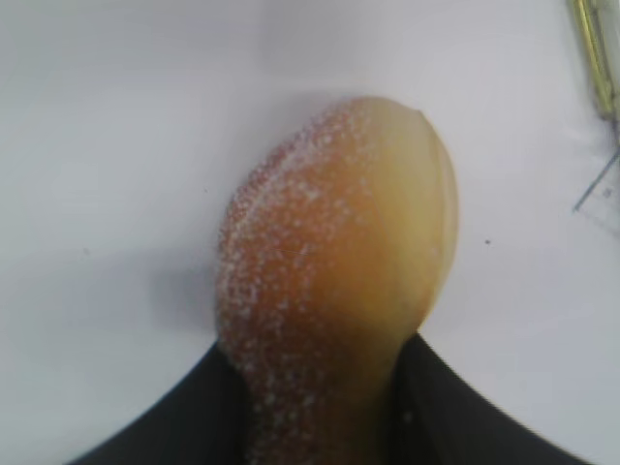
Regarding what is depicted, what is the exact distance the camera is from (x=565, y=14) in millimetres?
123

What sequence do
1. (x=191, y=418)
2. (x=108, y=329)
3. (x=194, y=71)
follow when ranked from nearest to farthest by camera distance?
(x=191, y=418)
(x=194, y=71)
(x=108, y=329)

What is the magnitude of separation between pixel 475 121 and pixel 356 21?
4.2 cm

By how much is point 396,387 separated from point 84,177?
96 mm

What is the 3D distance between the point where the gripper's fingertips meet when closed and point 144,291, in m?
0.06

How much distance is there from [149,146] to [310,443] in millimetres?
83

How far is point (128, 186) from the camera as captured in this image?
0.425ft

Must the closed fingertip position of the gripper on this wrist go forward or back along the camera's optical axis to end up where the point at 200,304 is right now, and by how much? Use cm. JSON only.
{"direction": "forward", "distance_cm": 2.1}

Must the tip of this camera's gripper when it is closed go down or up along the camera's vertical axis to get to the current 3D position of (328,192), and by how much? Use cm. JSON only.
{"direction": "up", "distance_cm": 3.6}

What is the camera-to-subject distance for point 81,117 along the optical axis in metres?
0.12

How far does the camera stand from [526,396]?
15.8cm

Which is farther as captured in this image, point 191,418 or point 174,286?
point 174,286

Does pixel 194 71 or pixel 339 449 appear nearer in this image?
pixel 339 449

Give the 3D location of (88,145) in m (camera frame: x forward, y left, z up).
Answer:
(0.126, 0.058, 0.018)

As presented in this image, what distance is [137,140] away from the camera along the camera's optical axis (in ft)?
0.41

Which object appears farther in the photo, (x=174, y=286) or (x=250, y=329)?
(x=174, y=286)

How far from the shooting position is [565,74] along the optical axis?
0.13 meters

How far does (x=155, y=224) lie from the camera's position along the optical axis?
133 mm

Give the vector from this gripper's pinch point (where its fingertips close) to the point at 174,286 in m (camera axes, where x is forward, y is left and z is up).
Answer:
(0.019, 0.042, 0.011)

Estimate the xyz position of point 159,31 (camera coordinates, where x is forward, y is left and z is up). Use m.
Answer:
(0.119, 0.037, 0.046)

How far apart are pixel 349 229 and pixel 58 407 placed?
0.12 meters

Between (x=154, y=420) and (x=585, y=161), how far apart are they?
12.7 cm

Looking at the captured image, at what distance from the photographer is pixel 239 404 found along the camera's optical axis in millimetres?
81

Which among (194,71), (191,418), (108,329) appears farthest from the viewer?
(108,329)

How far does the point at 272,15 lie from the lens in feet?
0.39

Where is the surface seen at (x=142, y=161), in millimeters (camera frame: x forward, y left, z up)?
(128, 45, 15)
